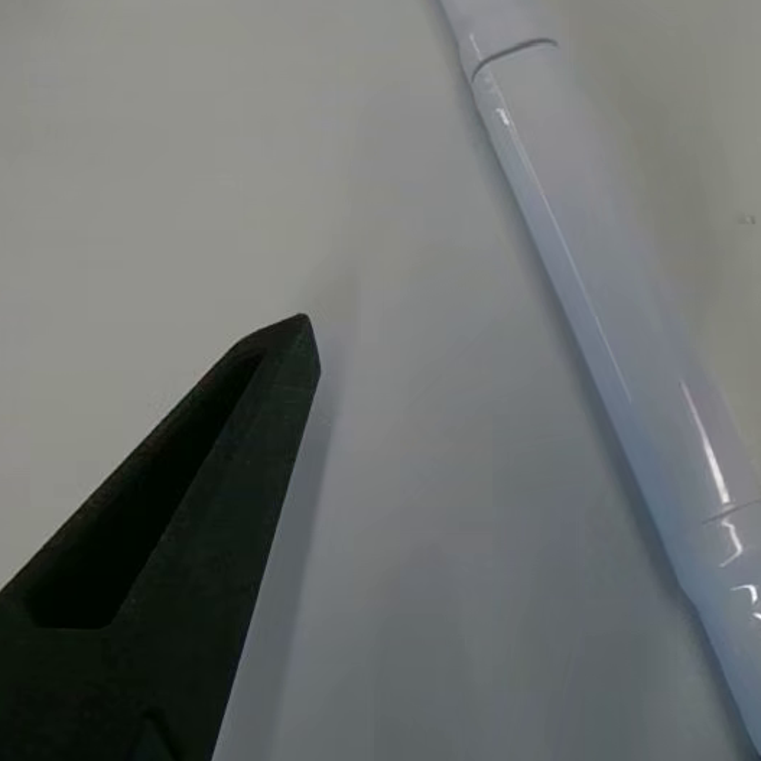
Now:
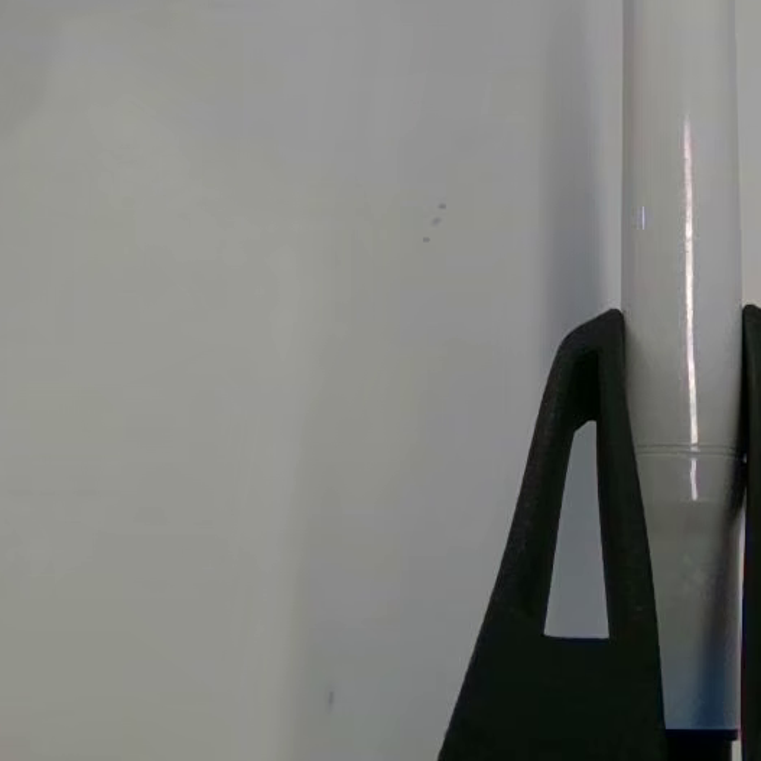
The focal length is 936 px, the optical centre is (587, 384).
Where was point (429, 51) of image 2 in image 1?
[693, 5]
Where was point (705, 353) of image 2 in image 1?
moved
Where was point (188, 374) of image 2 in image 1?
hidden
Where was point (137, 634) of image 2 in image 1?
out of view
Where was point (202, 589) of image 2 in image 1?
out of view
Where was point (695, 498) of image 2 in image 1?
moved
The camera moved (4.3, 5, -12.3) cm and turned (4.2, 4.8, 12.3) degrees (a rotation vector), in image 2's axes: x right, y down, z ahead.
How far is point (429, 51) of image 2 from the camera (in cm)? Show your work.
Match in image 1: (693, 5)
Lens distortion: small
Without the rotation = (693, 5) rotated by (-4.2, -4.8, -12.3) degrees = (540, 78)
Parallax in x = 540 − 429 = 111 px
Pixels from centre = 540 − 587 = -47 px
Depth = (focal length × move right − pixels from centre × move ahead) / parallax = (936 × 4.3 − (-47) × (-12.3)) / 111 = (4024.8 − 578.1) / 111 = 3446.7 / 111 = 31.1 cm
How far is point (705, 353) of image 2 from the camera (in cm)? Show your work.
Match in image 1: it moved, so can't triangulate
Estimated depth ≈ 13.5 cm
